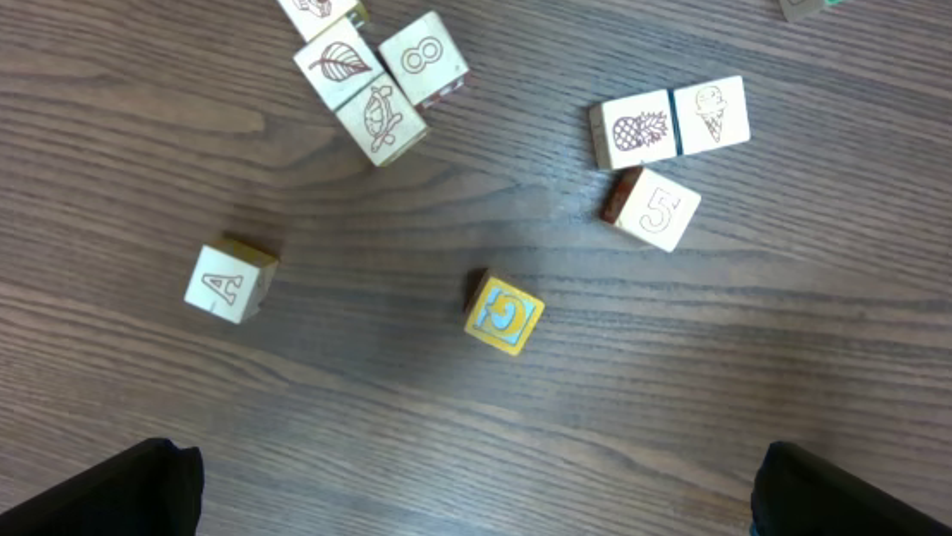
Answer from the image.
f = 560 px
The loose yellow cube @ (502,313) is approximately 31 mm in width.
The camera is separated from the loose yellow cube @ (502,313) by 265 mm.
